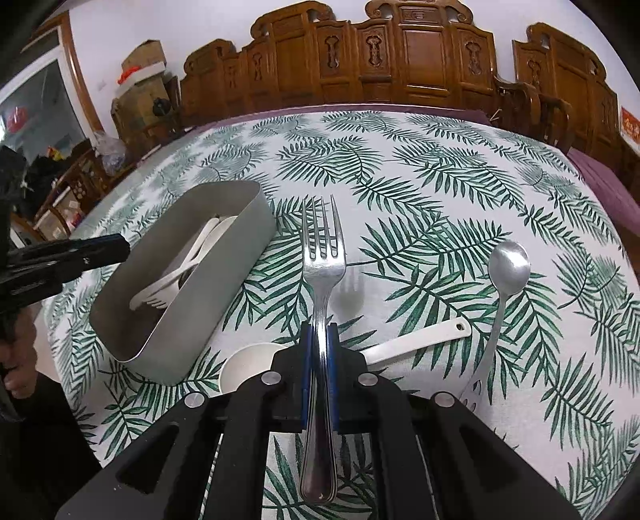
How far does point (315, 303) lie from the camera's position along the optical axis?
135 millimetres

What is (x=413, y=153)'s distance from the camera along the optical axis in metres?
0.34

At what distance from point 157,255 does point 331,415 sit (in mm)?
265

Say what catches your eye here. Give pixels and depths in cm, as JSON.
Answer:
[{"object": "tray", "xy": [224, 280], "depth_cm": 19.7}, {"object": "metal fork", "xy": [323, 256], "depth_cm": 15.4}, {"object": "white spoon", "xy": [416, 340], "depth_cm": 13.6}, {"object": "metal spoon", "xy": [507, 268], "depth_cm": 15.8}]

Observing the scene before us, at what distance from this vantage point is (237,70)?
44.64 inches

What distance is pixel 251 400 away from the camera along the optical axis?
0.07 meters

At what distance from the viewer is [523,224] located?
20.5cm

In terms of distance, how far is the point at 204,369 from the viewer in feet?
0.56

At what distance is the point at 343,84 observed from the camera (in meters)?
0.99

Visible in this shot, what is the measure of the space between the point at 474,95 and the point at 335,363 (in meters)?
1.27

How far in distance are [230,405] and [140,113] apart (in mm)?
2146

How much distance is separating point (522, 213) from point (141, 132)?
2135 mm

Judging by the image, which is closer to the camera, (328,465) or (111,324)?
(328,465)

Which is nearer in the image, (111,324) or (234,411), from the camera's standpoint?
(234,411)

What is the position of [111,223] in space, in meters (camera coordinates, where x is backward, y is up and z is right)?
(-0.421, 0.109, -0.490)

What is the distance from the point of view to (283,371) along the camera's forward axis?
0.09 metres

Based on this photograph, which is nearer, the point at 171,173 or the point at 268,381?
the point at 268,381

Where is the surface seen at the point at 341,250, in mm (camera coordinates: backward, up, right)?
(-149, 12, 14)
